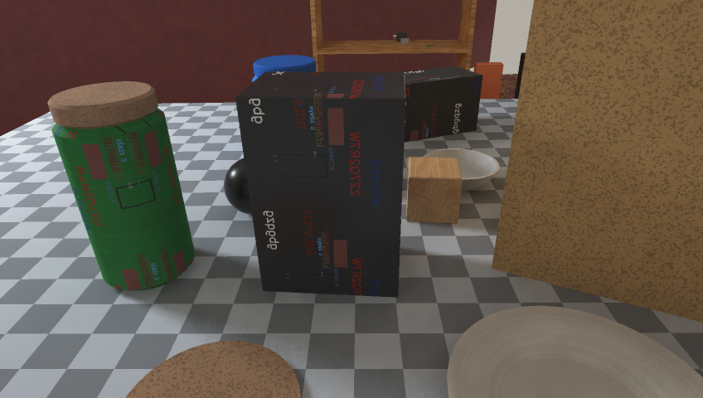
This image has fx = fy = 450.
Is the camera closer to the jar @ [124, 182] than to the box @ [441, 102]? Reply YES or NO. YES.
Estimate the camera's range to the cube @ [433, 190]. Answer in mm. A rough figure will do. The cube @ [433, 190] sits about 412 millimeters away.
What's the distance from my viewpoint to the point at [117, 258]? Answer in mm. A rough figure will do. It's about 327 millimeters away.
depth from camera for the point at [550, 128]
Answer in mm. A rough figure will do. Around 298 millimeters.
Of the two, the point at [598, 313] and the point at [505, 109], which one is farther back? the point at [505, 109]
distance from the jar @ [124, 182] to the box @ [441, 102]? Answer in mm. A rough figure will do. Around 427 millimeters, point to point.
Does the point at [12, 3] fall at a range of less than 1100 millimeters from the camera? Reply YES or NO. NO.
